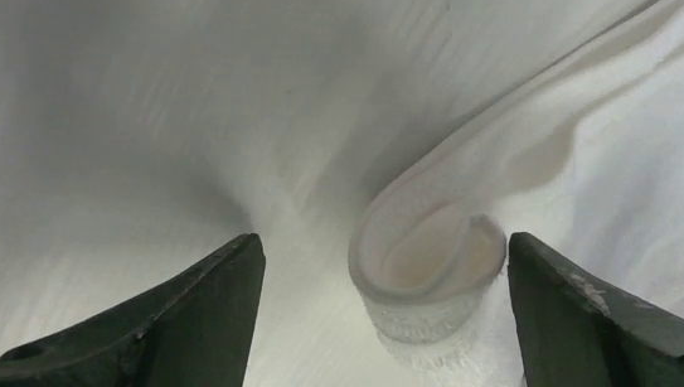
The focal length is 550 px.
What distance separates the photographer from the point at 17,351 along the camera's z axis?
0.263 feet

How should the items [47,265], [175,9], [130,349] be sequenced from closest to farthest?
[130,349] < [175,9] < [47,265]

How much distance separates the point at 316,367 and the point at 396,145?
0.313 ft

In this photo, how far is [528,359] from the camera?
12.6 centimetres

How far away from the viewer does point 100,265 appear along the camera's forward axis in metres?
0.14

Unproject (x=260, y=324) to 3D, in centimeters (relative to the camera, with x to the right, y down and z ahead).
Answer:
(-2.6, 4.2, 17.8)

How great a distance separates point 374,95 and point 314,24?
0.03 meters

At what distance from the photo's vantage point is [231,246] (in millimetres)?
133

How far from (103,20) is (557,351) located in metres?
0.11

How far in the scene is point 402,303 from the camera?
0.16 metres

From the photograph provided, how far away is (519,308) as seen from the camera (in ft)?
0.44

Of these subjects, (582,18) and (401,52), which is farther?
(582,18)

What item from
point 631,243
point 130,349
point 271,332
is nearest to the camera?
point 130,349

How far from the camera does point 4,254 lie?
12.7 centimetres

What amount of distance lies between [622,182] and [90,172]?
7.62 inches

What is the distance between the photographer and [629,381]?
72mm

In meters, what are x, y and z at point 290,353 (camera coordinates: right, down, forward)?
(-0.018, 0.056, 0.194)

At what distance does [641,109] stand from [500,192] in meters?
0.07

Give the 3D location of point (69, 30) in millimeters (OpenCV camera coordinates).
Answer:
(-51, -31, 106)

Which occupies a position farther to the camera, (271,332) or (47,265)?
(271,332)

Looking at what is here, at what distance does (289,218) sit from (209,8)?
64 mm

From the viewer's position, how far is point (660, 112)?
19.9cm

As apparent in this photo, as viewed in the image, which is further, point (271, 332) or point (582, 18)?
point (271, 332)
